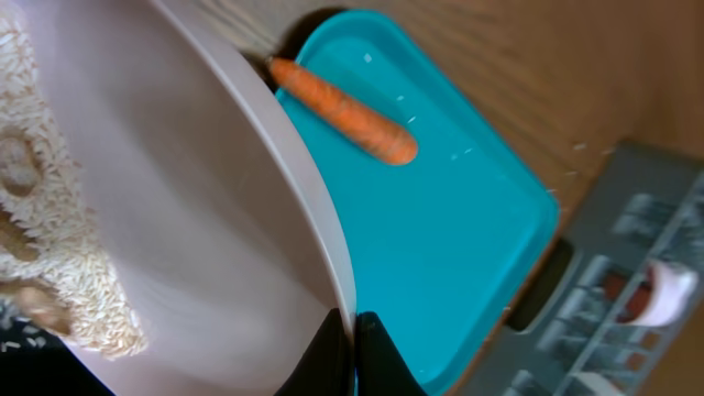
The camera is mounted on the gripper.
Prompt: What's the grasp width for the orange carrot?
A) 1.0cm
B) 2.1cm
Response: B

